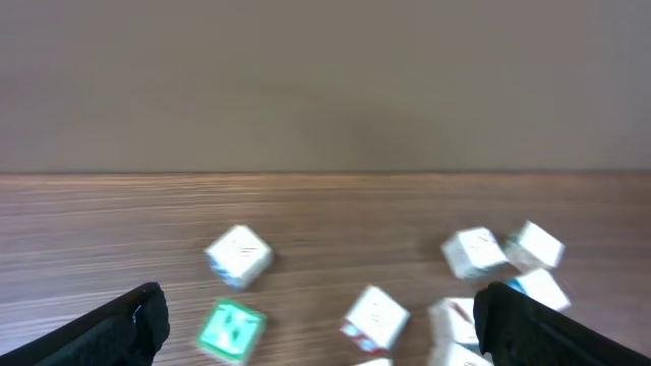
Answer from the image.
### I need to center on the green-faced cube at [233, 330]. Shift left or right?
left

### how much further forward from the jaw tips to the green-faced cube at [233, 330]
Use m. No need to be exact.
approx. 0.07 m

